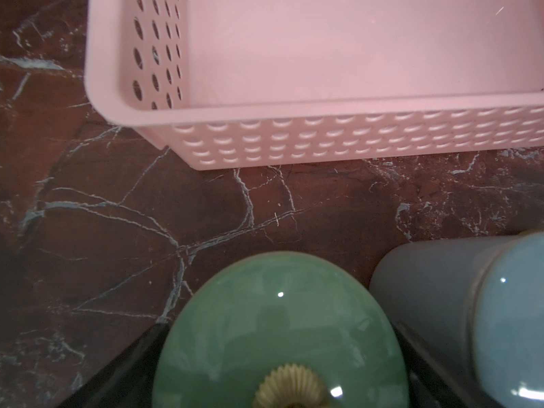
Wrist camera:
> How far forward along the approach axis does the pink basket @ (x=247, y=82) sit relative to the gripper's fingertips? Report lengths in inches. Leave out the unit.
5.4
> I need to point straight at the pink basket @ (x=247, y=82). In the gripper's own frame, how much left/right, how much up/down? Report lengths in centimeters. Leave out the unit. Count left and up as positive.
2.3, 8.6
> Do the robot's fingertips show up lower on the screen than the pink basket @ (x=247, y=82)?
yes
